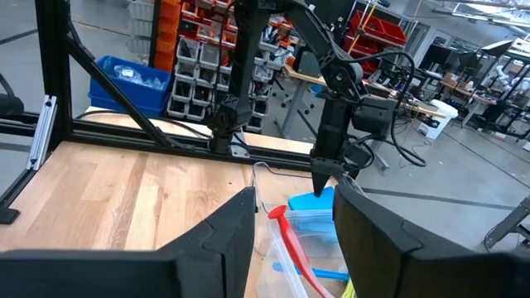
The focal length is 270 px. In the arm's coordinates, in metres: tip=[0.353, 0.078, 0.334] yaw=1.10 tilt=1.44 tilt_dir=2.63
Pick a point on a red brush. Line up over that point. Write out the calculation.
Red brush: at (299, 257)
Where the gripper would land: below the picture
Offset right in the picture ≈ 0.091 m
Offset up in the picture ≈ 0.167 m
Picture right, in the arm's axes = (cos(yaw), sin(yaw)) = (cos(1.10), sin(1.10)) = (0.454, 0.891)
Picture up, in the arm's axes = (-sin(yaw), cos(yaw)) = (-0.891, 0.454)
Move = offset right * picture right + offset up * picture up = 0.091 * (0.454, 0.891) + 0.167 * (-0.891, 0.454) = (-0.107, 0.157) m
New position = tip + move = (0.353, 0.078) + (-0.107, 0.157) = (0.246, 0.235) m
Distance to move = sqrt((-0.107)^2 + 0.157^2) = 0.190 m
Lined up to begin with (within 0.02 m)? 0.190 >= 0.02, so no
